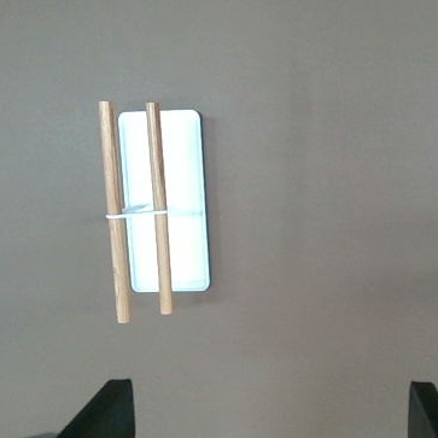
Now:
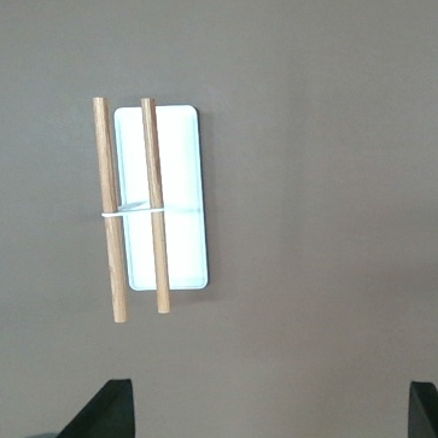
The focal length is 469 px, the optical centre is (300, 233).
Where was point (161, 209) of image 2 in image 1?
[164, 211]
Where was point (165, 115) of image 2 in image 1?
[169, 119]
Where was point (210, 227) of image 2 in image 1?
[212, 229]
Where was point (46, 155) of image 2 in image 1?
[51, 157]
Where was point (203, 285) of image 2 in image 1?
[205, 287]
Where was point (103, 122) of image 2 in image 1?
[108, 125]
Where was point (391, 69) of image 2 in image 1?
[391, 74]
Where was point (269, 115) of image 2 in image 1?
[271, 119]
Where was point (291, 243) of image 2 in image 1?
[292, 245]
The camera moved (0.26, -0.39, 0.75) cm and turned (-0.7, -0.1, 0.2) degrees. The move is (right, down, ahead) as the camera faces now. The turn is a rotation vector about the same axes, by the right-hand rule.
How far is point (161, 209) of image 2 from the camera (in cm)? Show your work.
Match in image 1: (164, 211)
Lens distortion: small
Without the rotation = (164, 211) rotated by (0.7, 0.1, -0.2) degrees = (165, 206)
Shift in x = 165 - 161 = 4 px, too small to triangulate
Depth by eye ≈ 51.6 cm
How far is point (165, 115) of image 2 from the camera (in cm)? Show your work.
Match in image 1: (169, 119)
Lens distortion: small
Without the rotation = (169, 119) rotated by (0.7, 0.1, -0.2) degrees = (169, 113)
Shift in x = 169 - 165 = 4 px, too small to triangulate
Depth by eye ≈ 59.2 cm
